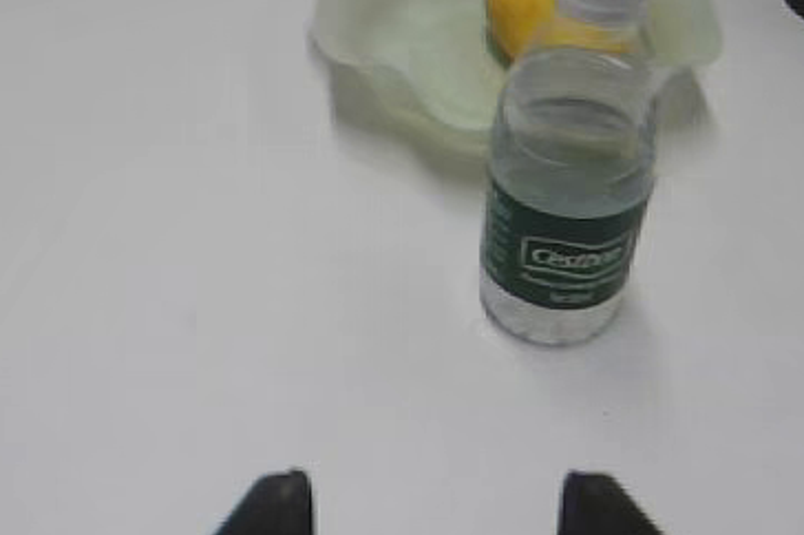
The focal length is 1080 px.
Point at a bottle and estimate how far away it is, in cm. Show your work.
Pixel: (573, 129)
Opposite edges: (494, 128), (654, 141)
Span in the image = sqrt((654 - 494)^2 + (141 - 128)^2) = 161 px
Physical span ≈ 5.7 cm
Depth = focal length * physical span / span in the image = 1080 * 5.7 / 161 = 38.2 cm
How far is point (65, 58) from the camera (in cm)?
56.4
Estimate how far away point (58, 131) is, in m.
0.53
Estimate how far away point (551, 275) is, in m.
0.42
